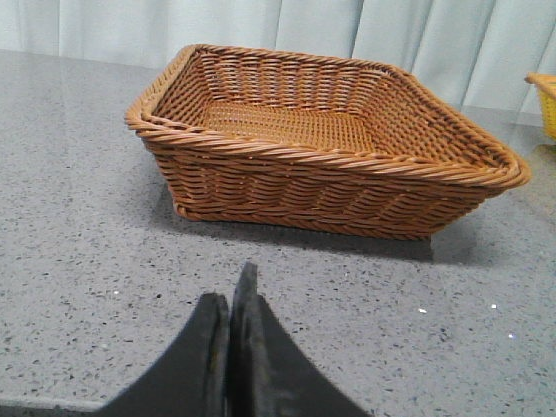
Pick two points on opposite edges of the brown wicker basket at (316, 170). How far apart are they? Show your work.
Actual size: about 23.3 cm
Edges: (127, 125), (524, 162)
Apparent size = sqrt((524 - 127)^2 + (162 - 125)^2) = 399 px
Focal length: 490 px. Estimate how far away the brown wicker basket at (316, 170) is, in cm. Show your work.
Depth = focal length * actual size / apparent size = 490 * 23.3 / 399 = 28.6 cm
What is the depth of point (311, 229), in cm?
32.4
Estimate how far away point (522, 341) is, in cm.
24.7
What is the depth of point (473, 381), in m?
0.218
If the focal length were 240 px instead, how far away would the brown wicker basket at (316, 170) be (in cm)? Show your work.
Depth = focal length * actual size / apparent size = 240 * 23.3 / 399 = 14.0 cm
